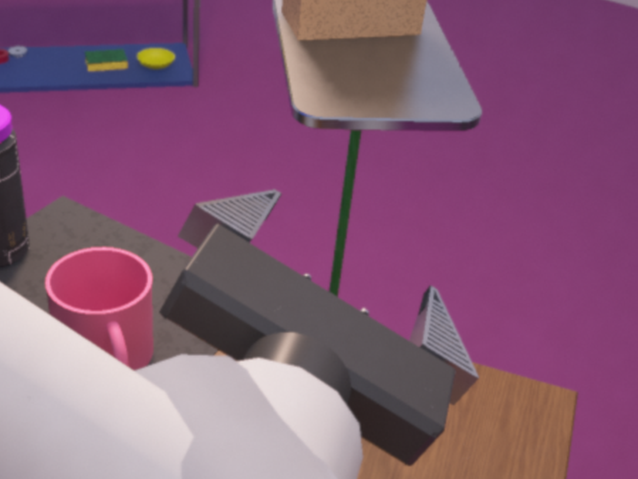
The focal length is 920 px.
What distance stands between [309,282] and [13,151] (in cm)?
43.1

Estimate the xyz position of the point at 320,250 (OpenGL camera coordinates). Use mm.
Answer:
(2, -25, -1970)

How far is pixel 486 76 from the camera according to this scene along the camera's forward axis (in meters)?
2.72

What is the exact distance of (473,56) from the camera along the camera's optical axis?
9.246ft

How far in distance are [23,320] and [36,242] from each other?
23.63 inches

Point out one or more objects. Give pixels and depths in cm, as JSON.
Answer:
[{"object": "mug", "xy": [103, 290], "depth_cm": 77.8}]

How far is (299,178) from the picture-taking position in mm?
2191

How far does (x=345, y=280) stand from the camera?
189.7 centimetres

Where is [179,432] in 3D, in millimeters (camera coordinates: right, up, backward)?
(-47, -65, -305)

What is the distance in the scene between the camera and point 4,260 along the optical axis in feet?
2.73

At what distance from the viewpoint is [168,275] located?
2.807 feet

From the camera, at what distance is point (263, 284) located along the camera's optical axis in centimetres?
43.7

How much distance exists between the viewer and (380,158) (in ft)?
7.54
